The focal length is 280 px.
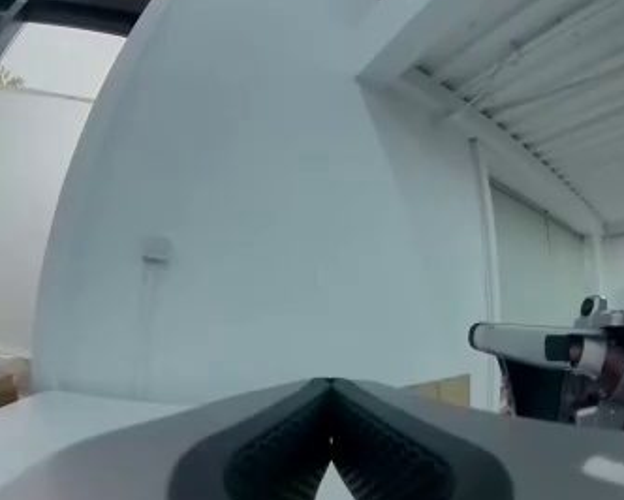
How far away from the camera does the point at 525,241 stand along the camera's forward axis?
2.499 metres

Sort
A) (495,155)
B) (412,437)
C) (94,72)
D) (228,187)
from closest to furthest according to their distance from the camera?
(412,437) < (228,187) < (94,72) < (495,155)

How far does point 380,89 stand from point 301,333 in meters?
1.490

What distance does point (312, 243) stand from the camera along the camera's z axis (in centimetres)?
118.2

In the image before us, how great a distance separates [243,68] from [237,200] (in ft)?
2.192

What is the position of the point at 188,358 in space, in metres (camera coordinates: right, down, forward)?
(-0.417, 0.367, 0.897)

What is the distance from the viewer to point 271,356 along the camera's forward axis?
1.021m

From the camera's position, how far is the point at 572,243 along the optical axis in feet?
11.052

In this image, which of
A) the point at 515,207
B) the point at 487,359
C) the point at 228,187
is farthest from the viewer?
the point at 515,207

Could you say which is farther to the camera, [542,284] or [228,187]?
[542,284]

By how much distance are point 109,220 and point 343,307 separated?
94.6 centimetres

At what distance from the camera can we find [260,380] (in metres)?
0.985

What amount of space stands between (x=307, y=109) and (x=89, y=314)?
48.86 inches

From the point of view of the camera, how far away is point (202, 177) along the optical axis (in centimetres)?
102.3

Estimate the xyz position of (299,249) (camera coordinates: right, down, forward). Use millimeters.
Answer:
(-50, -4, 1151)

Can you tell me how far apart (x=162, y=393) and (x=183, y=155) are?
0.853 metres

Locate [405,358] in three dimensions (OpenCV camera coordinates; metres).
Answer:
(0.446, 0.529, 1.290)

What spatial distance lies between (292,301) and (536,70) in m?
2.202

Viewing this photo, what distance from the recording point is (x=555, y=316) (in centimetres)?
263.9

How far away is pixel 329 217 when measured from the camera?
1.242m

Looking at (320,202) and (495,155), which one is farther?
(495,155)

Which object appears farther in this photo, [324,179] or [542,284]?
[542,284]

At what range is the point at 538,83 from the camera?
153.2 cm
